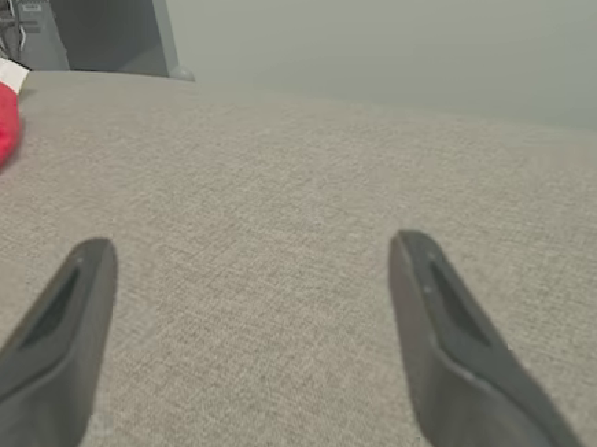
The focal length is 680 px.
From the camera, how far is point <338, 401>? Report lengths in inches. 7 in.
Can you tell if point <507, 199> is more than 21 in away from the camera? No.
distance from camera to point <583, 166>? Report lengths in inches. 11 in.
